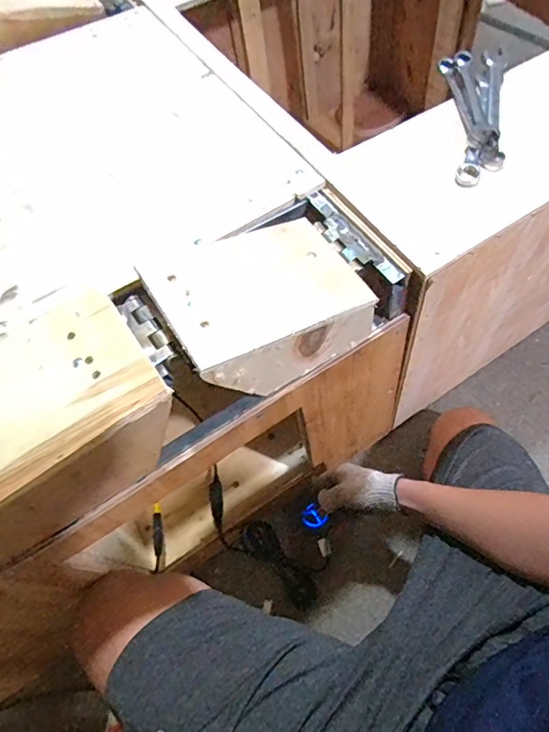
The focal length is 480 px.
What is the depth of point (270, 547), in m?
0.766
